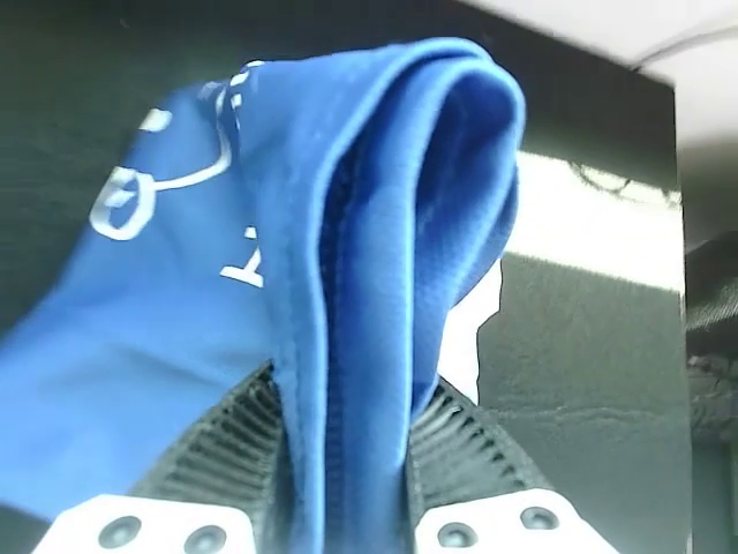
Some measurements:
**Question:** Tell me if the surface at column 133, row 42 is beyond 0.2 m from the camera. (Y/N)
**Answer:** Y.

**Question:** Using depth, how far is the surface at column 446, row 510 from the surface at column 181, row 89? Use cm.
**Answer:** 29.3 cm.

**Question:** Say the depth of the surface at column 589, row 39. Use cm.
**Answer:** 41.7 cm.

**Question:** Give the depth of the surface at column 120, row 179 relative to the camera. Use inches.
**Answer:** 11.0 in.

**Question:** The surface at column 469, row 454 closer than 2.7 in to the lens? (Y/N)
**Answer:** N.

